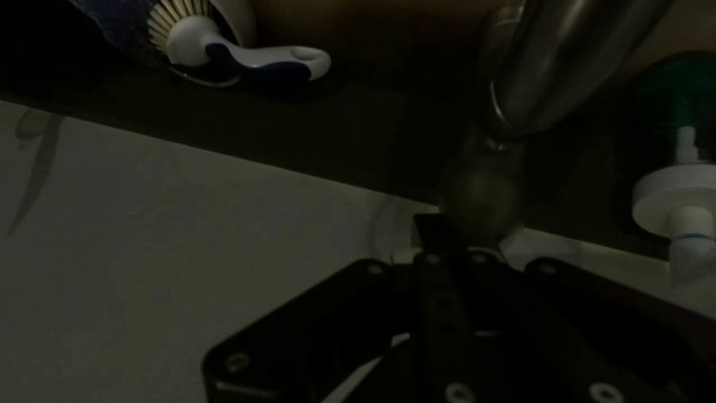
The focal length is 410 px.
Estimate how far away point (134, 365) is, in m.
0.33
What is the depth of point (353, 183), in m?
0.38
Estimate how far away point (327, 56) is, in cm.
36.9
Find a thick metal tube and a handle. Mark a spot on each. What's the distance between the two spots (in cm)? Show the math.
Thick metal tube: at (578, 35), depth ≈ 10.8 cm
Handle: at (282, 63), depth ≈ 35.1 cm
Gap in the image plane ≈ 14.5 cm
Depth gap = 35.1 − 10.8 = 24.3 cm
Straight-line distance = √(gap in the image plane² + depth gap²) = √(14.5² + 24.3²) = 28.3 cm
